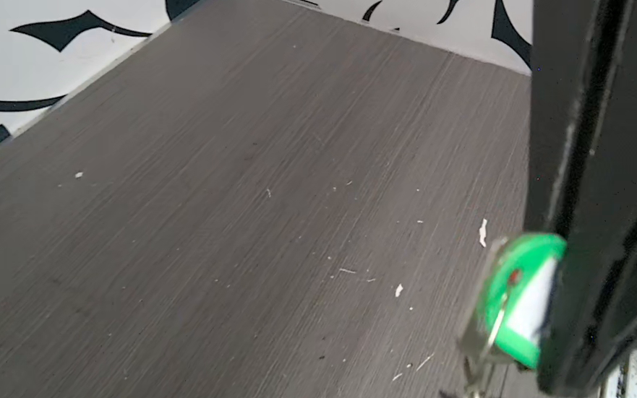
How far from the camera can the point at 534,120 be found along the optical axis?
87 millimetres

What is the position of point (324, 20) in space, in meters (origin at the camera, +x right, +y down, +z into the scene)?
(0.013, -0.271, 0.799)

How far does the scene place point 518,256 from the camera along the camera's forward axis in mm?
82

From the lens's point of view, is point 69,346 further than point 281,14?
No

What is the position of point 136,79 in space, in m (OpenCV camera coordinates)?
(-0.232, -0.155, 0.755)

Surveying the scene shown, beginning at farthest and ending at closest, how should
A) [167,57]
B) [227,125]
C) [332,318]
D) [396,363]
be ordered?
[167,57]
[227,125]
[332,318]
[396,363]

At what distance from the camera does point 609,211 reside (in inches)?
2.85

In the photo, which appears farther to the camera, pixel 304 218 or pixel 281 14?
pixel 281 14

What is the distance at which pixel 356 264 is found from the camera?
0.523 meters

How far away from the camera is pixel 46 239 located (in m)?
0.606

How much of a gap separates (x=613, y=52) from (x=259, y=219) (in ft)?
1.706

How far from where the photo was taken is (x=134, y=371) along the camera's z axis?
500mm

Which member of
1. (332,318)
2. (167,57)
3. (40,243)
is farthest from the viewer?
(167,57)

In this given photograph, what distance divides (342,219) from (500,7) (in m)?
0.403

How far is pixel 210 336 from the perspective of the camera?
50.6 centimetres

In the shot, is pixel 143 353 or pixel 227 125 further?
pixel 227 125

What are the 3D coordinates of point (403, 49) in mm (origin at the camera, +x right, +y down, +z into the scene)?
(131, -216, 732)

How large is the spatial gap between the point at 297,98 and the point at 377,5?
0.253 metres

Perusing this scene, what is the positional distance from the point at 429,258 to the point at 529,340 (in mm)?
432

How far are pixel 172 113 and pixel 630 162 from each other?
0.682 meters

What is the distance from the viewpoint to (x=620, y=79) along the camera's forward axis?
6.8 cm

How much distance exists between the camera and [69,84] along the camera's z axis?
77.6cm

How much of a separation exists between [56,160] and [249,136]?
8.21 inches
